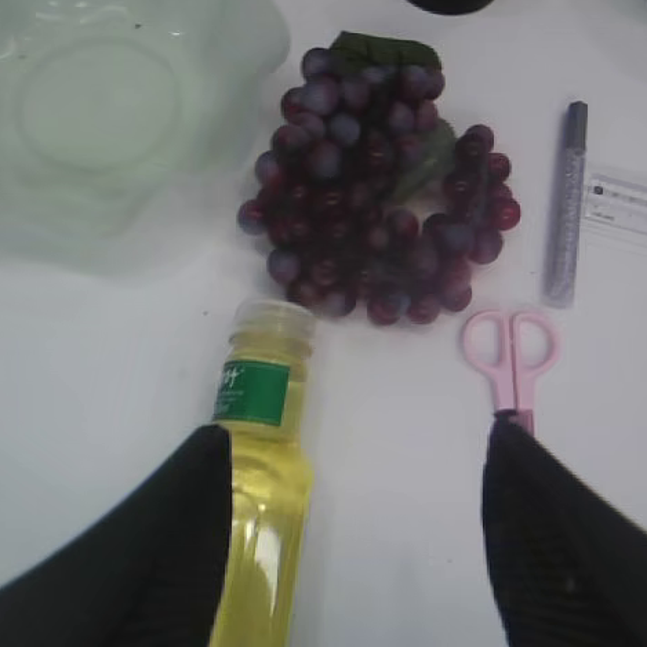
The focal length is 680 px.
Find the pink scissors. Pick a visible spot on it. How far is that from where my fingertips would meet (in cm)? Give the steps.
Where the fingertips would meet: pixel (357, 472), depth: about 12.0 cm
Pink scissors: pixel (512, 377), depth: about 36.1 cm
Ahead = object depth - fingertip depth = 36.1 - 12.0 = 24.1 cm
Right of the fingertips: about 8.7 cm
Down from the fingertips: about 1.3 cm
Distance = sqrt(ahead^2 + right^2 + down^2) = sqrt(24.1^2 + 8.7^2 + 1.3^2) = 25.7 cm
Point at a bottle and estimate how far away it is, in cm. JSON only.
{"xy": [260, 399], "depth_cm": 29.8}
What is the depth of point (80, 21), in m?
0.410
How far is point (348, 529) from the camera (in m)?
0.329
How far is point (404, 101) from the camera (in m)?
0.351
